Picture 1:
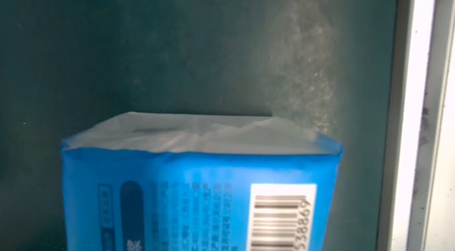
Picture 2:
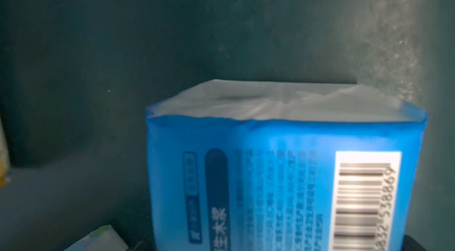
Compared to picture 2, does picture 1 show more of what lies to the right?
yes
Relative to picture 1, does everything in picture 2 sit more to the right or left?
right
